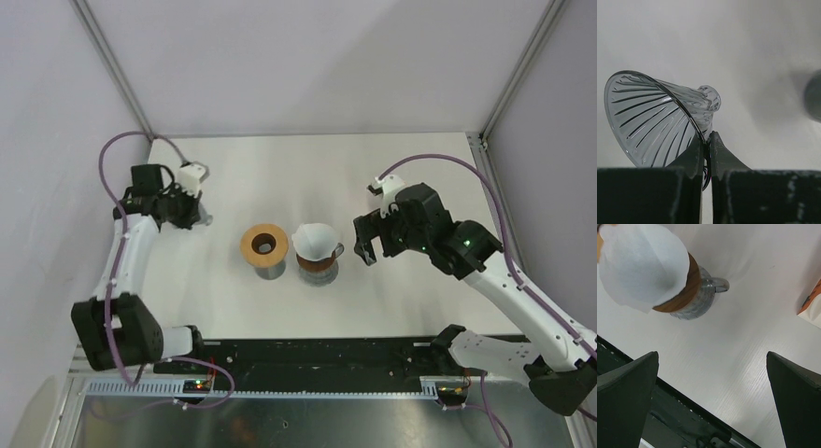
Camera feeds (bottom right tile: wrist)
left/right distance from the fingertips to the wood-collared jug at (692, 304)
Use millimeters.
left 31
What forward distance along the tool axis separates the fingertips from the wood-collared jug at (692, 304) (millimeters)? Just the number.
141
